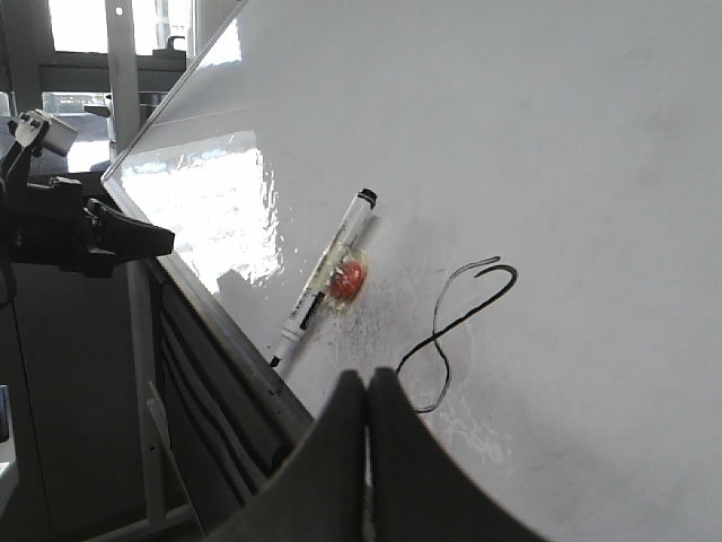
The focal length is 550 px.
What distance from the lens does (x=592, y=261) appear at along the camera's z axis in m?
0.28

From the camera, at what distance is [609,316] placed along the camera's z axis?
0.26 m

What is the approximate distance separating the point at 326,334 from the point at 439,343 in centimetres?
9.4

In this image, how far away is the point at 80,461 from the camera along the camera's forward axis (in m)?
1.12

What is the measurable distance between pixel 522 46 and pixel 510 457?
0.922 ft

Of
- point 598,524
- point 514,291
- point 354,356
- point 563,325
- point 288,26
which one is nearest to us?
point 598,524

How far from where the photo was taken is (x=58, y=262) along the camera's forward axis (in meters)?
0.43

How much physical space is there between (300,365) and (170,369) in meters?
0.46

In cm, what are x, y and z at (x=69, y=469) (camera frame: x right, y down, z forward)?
(-59.0, 41.8, 111.0)

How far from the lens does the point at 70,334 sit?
3.337ft

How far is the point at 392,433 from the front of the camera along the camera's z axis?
0.276 feet

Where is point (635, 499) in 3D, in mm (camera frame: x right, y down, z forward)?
(106, 94, 219)

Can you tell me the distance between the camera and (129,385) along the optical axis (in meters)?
1.11

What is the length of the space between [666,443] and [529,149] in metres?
0.19

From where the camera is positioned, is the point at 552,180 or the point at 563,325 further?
the point at 552,180

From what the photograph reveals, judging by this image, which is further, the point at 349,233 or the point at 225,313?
the point at 225,313

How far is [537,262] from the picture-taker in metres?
0.30

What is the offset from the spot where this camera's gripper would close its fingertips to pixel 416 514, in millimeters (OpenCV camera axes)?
(5, -2, -53)

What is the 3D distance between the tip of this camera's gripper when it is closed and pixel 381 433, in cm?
3.3

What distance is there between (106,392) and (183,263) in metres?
0.66

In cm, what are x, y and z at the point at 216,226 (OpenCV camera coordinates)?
(-15.3, -3.4, 56.7)

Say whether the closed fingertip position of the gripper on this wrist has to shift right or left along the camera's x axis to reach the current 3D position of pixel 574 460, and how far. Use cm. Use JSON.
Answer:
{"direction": "right", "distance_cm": 9.0}

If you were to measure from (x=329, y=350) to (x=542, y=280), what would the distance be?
148 mm

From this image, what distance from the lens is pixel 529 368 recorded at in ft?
0.90

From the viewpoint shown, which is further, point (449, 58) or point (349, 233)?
point (449, 58)

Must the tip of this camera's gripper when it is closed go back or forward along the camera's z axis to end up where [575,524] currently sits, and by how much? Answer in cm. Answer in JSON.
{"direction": "forward", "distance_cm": 11.0}

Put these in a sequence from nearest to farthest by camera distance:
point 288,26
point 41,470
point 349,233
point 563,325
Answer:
1. point 563,325
2. point 349,233
3. point 288,26
4. point 41,470
